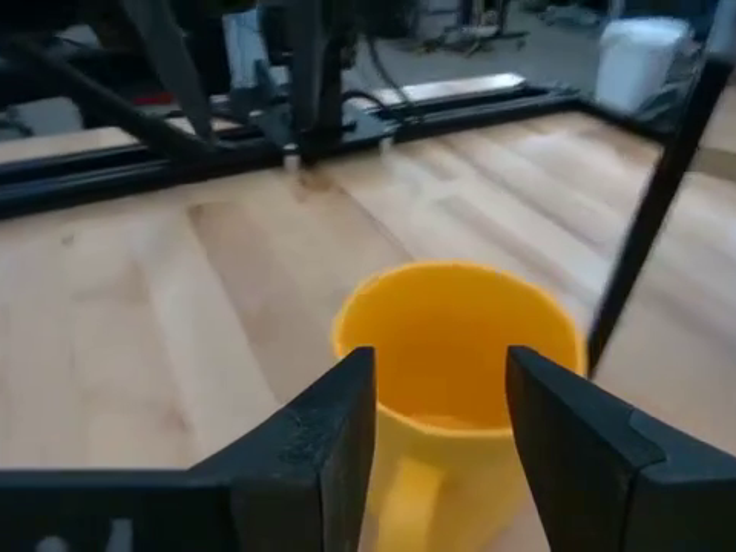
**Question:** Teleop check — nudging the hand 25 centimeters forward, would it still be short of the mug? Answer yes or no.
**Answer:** no

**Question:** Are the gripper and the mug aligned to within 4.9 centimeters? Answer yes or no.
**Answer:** yes

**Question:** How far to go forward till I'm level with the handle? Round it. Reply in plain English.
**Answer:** In the pointing direction, the distance still to close between the jaws and the handle is 3 centimeters.

